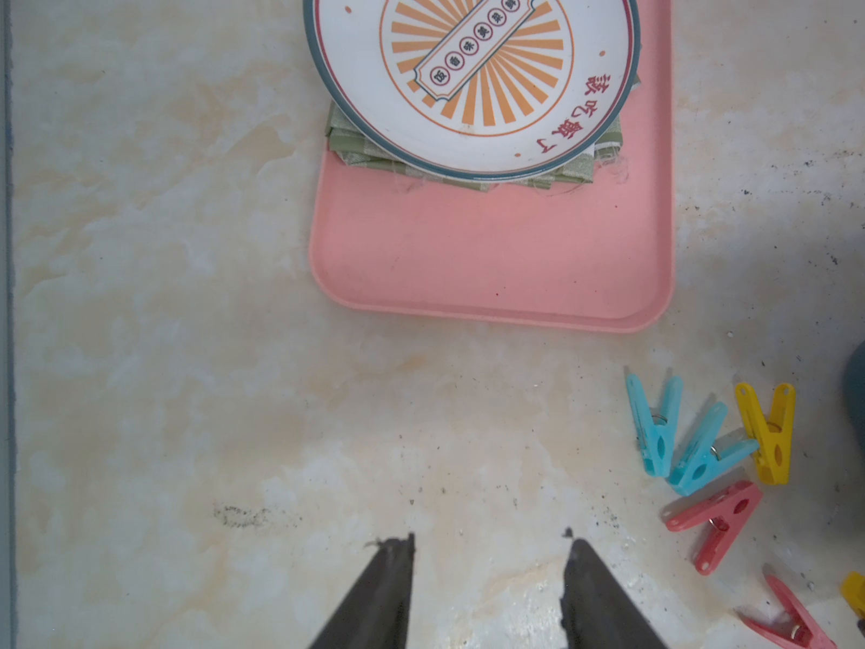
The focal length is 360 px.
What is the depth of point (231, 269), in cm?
22.0
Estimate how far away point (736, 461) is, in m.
0.205
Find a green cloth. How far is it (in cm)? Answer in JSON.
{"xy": [356, 150], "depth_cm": 21.7}
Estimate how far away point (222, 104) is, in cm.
23.6
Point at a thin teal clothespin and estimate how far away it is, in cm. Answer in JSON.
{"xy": [655, 436], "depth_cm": 20.5}
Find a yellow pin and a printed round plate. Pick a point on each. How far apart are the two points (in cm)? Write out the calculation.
Yellow pin: pixel (771, 431), depth ~ 21.1 cm
Printed round plate: pixel (486, 88), depth ~ 22.7 cm
Gap across the image ~ 25.6 cm
Depth gap = 22.7 - 21.1 = 1.6 cm
Straight-line distance = sqrt(gap across the image**2 + depth gap**2) = sqrt(25.6**2 + 1.6**2) = 25.6 cm
